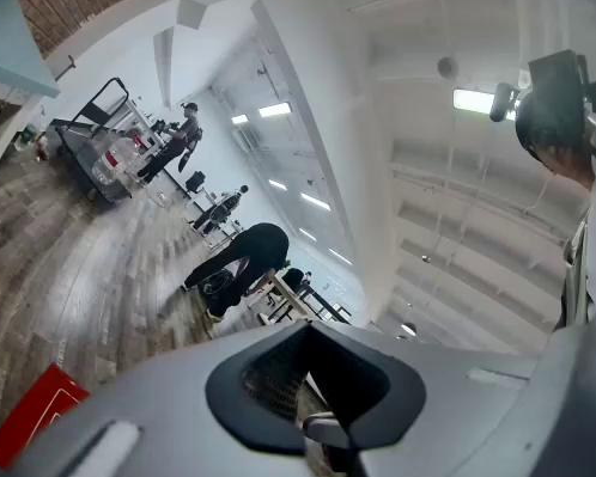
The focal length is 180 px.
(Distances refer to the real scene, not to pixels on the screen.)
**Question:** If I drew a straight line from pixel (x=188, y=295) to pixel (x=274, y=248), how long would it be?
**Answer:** Going straight from pixel (x=188, y=295) to pixel (x=274, y=248) covers 3.3 feet.

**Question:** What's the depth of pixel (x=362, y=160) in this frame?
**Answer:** Pixel (x=362, y=160) is at a depth of 7.8 feet.

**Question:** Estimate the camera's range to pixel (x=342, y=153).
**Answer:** The estimated depth of pixel (x=342, y=153) from the camera is 7.0 feet.

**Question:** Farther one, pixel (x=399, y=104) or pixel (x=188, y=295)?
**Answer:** Given pixel (x=399, y=104) and pixel (x=188, y=295), the farther one from the lens is pixel (x=399, y=104).

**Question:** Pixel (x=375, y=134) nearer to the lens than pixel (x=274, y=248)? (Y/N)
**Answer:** N

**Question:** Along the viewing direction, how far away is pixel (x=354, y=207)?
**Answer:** In camera coordinates, pixel (x=354, y=207) has a depth of 9.0 feet.

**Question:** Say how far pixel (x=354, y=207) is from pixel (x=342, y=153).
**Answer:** The 3D distance between pixel (x=354, y=207) and pixel (x=342, y=153) comes to 3.0 feet.

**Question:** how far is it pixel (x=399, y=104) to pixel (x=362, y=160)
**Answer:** Straight-line distance, pixel (x=399, y=104) to pixel (x=362, y=160): 3.3 feet.

